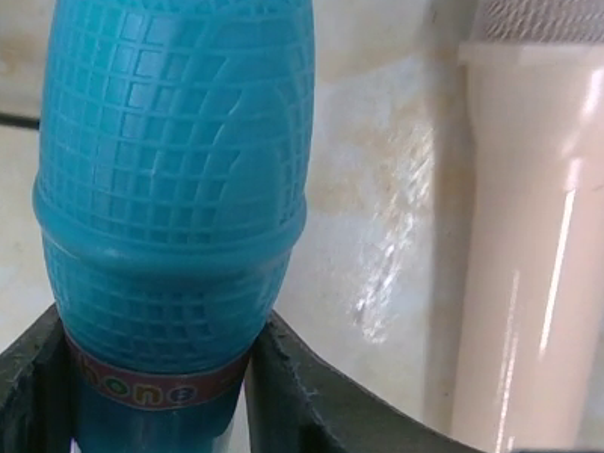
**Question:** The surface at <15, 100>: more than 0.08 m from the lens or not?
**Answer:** Yes

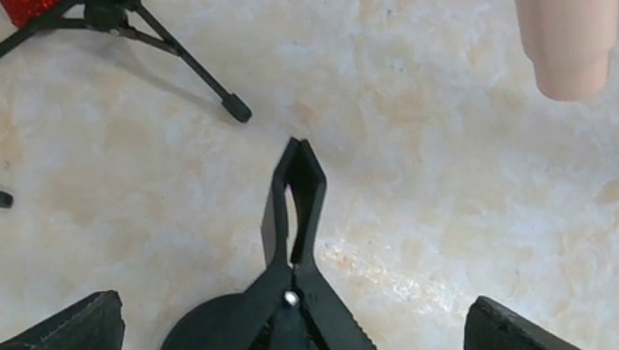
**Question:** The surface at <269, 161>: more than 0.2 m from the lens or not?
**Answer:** Yes

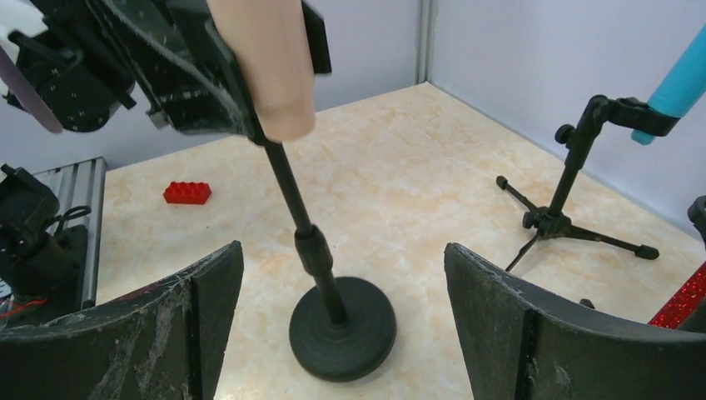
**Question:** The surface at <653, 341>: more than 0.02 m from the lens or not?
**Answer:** Yes

